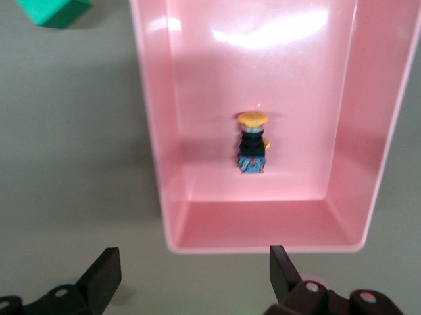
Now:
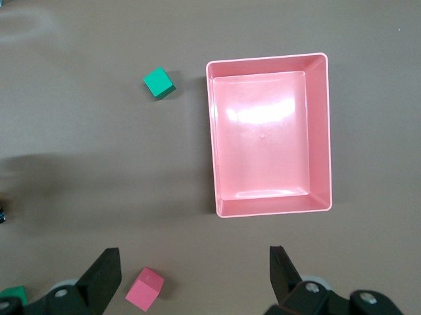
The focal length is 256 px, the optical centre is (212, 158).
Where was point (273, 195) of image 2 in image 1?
[269, 198]
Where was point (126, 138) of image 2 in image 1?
[20, 102]
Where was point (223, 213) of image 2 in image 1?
[181, 242]
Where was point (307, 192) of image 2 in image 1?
[322, 195]
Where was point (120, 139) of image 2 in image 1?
[10, 102]
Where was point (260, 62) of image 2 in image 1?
out of view
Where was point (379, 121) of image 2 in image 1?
out of view
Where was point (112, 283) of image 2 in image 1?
on the gripper
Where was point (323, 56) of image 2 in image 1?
out of view
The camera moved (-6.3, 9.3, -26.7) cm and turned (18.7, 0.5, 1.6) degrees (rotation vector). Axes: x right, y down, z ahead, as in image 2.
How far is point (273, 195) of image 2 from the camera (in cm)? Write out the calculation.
In image 1: (269, 198)
Lens distortion: small
Without the rotation = (269, 198) rotated by (-18.7, -0.5, -1.6) degrees = (275, 290)
Shift in y = 290 − 195 = 95 px
Pixels from centre = 290 − 158 = 132 px
Depth = (focal length × move down − pixels from centre × move ahead) ÷ shift = (256 × 9.3 − 132 × (-26.7)) ÷ 95 = (2380.8 − (-3524.4)) ÷ 95 = 5905.2 ÷ 95 = 62.2 cm
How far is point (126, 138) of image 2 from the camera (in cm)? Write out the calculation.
In image 1: (20, 102)
Lens distortion: small
Without the rotation = (20, 102) rotated by (-18.7, -0.5, -1.6) degrees = (19, 192)
Shift in x = 19 − 126 = -107 px
Pixels from centre = 19 − 212 = -193 px
Depth = (focal length × move right − pixels from centre × move ahead) ÷ shift = (256 × (-6.3) − (-193) × (-26.7)) ÷ (-107) = (-1612.8 − 5153.1) ÷ (-107) = -6765.9 ÷ (-107) = 63.2 cm
